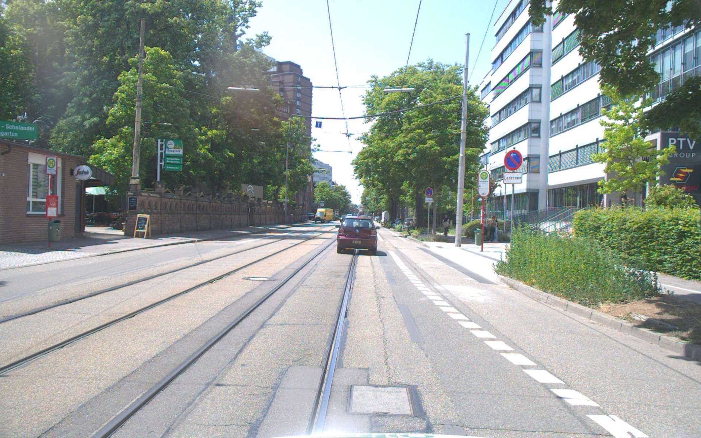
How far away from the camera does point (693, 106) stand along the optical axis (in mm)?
10408

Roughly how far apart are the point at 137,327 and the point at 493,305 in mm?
6144

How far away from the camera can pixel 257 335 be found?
7.33 meters

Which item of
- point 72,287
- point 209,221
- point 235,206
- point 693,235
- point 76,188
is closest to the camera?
point 72,287

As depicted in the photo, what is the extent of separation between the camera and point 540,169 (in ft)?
178

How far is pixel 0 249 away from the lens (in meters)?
19.1

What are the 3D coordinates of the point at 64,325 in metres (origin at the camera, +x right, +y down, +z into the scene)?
(-3.83, 1.38, 7.75)

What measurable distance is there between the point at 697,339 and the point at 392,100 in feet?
123

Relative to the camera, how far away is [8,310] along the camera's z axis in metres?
8.66

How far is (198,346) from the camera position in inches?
263

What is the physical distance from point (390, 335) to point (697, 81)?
7544mm

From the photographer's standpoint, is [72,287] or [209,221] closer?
[72,287]

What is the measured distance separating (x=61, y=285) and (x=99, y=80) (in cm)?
3317

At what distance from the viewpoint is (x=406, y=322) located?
860 cm

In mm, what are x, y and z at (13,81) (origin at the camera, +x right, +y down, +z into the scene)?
(-29811, -11089, 51239)

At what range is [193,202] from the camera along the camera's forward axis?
39.3m

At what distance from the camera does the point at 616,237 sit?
20003mm

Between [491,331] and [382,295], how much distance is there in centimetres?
353

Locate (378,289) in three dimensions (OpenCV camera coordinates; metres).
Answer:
(0.47, 1.46, 12.27)

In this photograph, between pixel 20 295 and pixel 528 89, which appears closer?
pixel 20 295

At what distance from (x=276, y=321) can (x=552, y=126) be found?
5017cm

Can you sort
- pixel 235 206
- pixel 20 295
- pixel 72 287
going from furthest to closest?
1. pixel 235 206
2. pixel 72 287
3. pixel 20 295

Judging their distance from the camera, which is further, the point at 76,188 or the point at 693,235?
the point at 76,188
